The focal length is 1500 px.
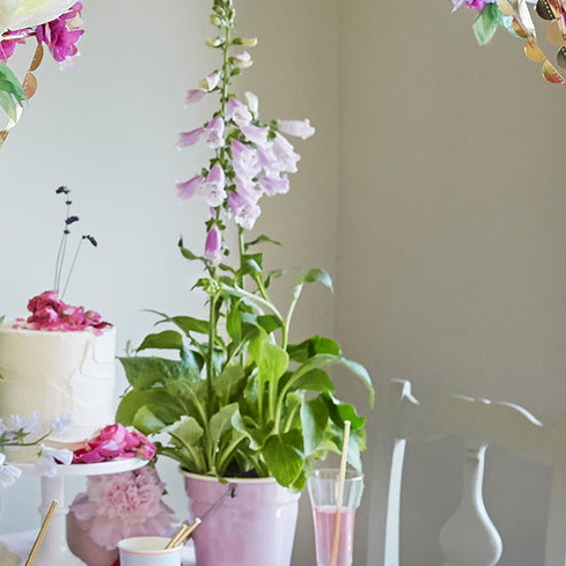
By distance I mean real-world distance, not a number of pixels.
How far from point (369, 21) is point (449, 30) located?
218 millimetres

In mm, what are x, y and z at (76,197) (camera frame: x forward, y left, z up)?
(2734, 376, 156)

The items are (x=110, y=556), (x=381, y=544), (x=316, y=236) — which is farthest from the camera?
(x=316, y=236)

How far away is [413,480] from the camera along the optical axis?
9.98ft

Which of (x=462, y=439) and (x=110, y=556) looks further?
(x=462, y=439)

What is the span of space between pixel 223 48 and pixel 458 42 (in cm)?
91

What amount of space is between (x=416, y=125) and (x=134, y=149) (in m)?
0.58

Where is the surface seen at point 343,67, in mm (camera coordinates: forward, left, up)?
(3136, -127, 452)

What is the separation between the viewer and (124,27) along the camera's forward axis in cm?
276

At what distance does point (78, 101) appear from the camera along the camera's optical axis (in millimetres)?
2707

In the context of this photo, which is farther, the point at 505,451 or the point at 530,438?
the point at 505,451

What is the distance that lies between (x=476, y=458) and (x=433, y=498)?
50 cm

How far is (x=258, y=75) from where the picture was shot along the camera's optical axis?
3002mm

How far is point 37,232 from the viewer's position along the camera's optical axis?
8.77ft

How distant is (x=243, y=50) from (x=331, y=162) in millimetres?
383

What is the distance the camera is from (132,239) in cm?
281

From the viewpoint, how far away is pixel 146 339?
229 centimetres

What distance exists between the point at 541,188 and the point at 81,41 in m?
0.88

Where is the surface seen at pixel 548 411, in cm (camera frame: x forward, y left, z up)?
(277, -49, -23)

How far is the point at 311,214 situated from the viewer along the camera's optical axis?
313cm

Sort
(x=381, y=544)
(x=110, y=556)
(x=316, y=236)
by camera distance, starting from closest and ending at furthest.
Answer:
(x=110, y=556), (x=381, y=544), (x=316, y=236)

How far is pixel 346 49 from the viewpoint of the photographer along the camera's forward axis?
3121 millimetres

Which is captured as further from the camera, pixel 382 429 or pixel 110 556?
pixel 382 429
